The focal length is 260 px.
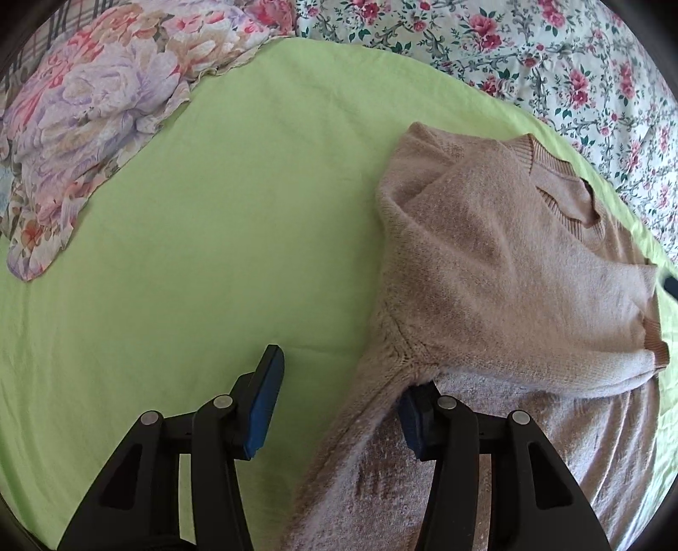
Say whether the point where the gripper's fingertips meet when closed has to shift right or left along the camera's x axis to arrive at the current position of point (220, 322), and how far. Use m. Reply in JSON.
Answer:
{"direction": "left", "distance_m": 0.064}

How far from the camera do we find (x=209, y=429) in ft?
0.204

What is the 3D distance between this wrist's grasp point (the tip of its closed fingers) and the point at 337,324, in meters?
0.019

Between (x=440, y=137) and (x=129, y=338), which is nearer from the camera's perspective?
(x=129, y=338)

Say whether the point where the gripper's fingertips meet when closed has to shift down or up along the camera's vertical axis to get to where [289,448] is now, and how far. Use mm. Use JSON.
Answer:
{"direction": "down", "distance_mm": 54}

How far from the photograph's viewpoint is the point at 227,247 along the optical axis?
0.503ft

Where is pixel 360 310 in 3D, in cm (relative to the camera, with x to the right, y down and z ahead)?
(1.4, 1.5, 14.9)

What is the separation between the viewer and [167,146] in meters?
0.179

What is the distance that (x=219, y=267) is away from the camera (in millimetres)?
148

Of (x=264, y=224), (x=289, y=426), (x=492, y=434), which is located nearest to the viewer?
(x=492, y=434)

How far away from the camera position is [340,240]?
0.532ft

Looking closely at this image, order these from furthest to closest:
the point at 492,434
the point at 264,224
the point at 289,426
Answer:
1. the point at 264,224
2. the point at 289,426
3. the point at 492,434

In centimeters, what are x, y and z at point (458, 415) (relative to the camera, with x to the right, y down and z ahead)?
(3.8, 4.1, 6.8)

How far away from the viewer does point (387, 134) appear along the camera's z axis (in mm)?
197

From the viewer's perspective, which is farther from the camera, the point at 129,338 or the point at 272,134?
the point at 272,134

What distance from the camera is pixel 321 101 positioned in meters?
0.203

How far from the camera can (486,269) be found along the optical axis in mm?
124

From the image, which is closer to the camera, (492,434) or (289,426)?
(492,434)

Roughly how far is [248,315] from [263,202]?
7.7 centimetres

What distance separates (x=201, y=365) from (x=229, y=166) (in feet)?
0.471

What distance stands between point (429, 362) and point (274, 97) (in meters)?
0.257

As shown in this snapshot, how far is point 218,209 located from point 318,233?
72mm

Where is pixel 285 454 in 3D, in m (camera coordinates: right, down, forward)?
(-0.027, 0.091, 0.118)

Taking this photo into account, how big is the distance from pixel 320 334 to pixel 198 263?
0.088m

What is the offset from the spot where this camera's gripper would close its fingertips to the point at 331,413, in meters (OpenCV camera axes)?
(-0.002, 0.035, 0.001)

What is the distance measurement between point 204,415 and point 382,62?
1.187 ft

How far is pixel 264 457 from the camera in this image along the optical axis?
115mm
